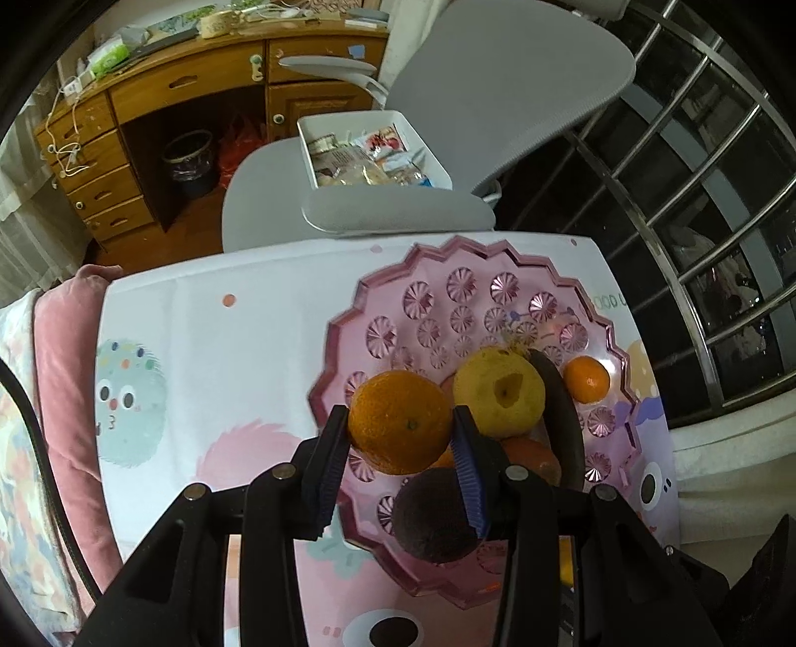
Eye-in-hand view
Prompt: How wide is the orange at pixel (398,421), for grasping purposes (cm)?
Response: 3.8 cm.

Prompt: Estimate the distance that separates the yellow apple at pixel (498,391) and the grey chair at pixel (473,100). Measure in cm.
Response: 48.0 cm.

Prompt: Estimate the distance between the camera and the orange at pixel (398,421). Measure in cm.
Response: 10.1 cm.

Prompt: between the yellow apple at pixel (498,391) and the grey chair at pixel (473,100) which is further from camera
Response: The grey chair.

